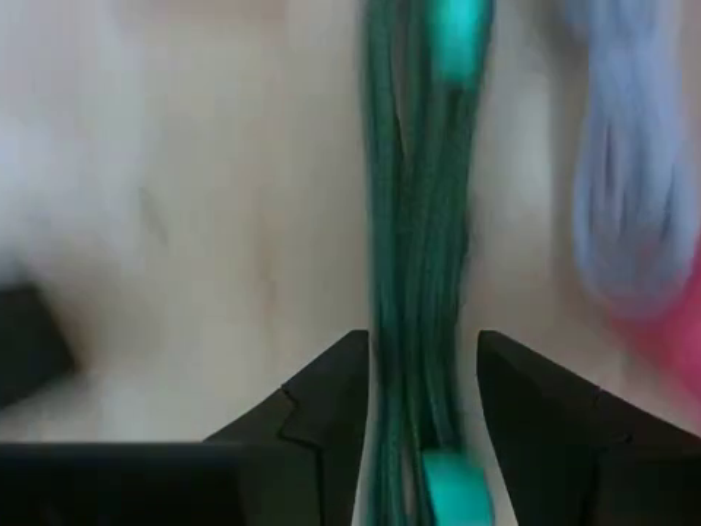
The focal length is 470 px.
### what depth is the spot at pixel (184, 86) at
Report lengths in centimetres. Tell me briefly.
About 12.3 centimeters.

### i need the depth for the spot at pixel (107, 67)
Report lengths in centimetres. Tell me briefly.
Looks like 12.7 centimeters.

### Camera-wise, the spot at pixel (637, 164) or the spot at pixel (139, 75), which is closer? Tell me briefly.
Going with the spot at pixel (637, 164).

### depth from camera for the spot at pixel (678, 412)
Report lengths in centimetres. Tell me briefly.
Roughly 11.0 centimeters.

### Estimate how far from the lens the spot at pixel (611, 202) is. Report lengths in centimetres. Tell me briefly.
Somewhere near 10.2 centimeters.

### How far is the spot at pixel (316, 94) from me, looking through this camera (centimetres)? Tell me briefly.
Approximately 11.7 centimeters.

